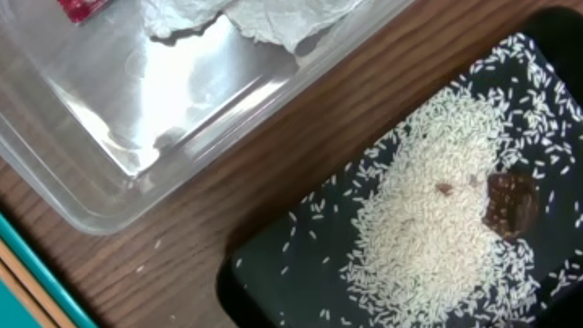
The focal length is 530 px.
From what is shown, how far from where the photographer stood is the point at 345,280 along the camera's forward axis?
0.354 metres

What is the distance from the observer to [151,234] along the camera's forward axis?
33.7 cm

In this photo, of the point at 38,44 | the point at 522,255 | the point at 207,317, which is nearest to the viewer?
the point at 38,44

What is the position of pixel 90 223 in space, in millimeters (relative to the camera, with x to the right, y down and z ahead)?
(-91, 27, 231)

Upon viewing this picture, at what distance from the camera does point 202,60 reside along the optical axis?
12.93 inches

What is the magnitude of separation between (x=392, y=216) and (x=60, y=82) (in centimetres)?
22.9

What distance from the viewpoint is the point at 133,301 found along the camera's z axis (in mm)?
339

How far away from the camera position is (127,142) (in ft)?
1.076

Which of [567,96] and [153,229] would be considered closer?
[153,229]

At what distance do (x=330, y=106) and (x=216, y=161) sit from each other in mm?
82

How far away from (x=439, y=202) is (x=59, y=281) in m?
0.254

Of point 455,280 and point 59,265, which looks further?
point 455,280

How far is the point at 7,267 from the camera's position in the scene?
0.319m

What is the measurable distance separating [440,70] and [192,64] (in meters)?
0.162

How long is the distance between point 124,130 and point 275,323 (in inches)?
6.33

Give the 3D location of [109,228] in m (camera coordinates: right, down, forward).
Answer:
(-0.082, 0.029, 0.232)

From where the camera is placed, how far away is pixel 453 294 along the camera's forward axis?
36.6 cm

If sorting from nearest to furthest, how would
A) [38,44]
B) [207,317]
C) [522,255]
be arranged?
[38,44], [207,317], [522,255]

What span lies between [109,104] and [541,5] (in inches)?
11.34

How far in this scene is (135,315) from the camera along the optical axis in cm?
34.0

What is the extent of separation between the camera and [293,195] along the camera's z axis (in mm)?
348

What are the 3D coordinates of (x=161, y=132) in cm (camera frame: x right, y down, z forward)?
(-8.3, -2.0, 33.1)

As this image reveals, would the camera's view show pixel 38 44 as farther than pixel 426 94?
No
